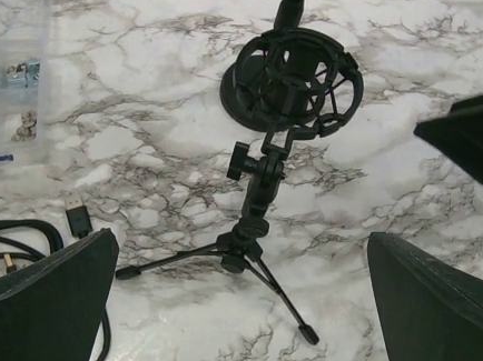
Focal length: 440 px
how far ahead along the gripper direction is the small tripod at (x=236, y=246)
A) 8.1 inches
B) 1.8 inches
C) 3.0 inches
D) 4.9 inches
D) 4.9 inches
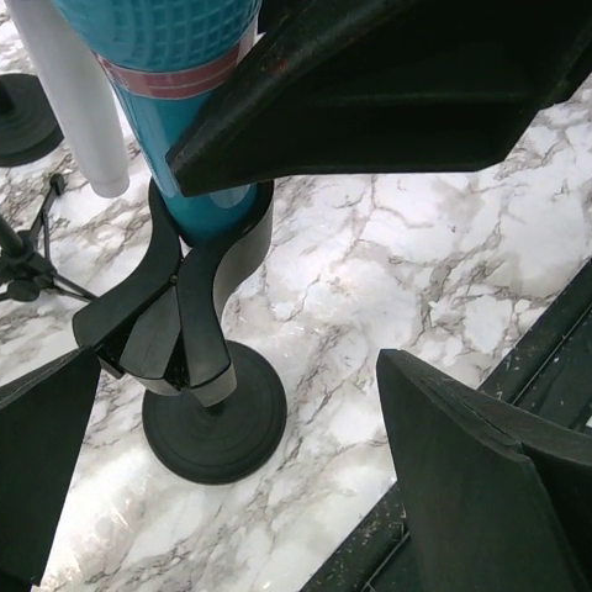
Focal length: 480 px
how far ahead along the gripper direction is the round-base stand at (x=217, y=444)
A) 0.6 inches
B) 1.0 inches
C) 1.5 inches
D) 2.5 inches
D) 2.5 inches
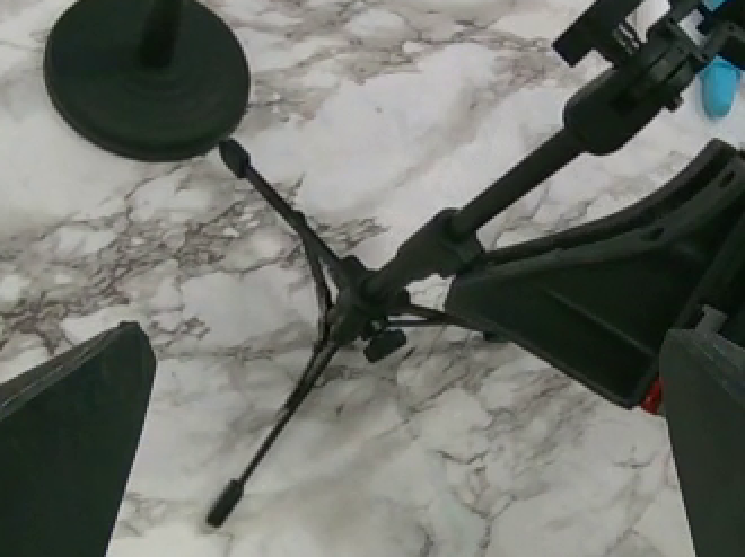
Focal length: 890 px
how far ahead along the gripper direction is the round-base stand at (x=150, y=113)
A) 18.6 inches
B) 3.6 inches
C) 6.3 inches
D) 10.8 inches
D) 10.8 inches
